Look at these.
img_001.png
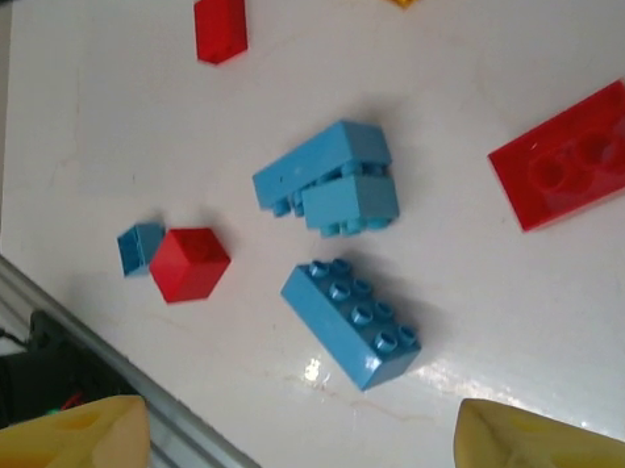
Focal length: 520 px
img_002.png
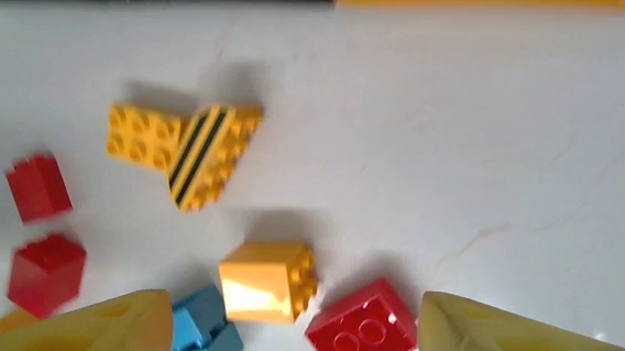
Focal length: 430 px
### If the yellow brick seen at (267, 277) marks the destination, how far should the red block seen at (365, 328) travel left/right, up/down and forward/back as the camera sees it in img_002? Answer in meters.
left by 0.048 m, up by 0.024 m, forward by 0.002 m

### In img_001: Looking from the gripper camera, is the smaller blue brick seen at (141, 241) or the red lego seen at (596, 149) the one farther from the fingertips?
the smaller blue brick

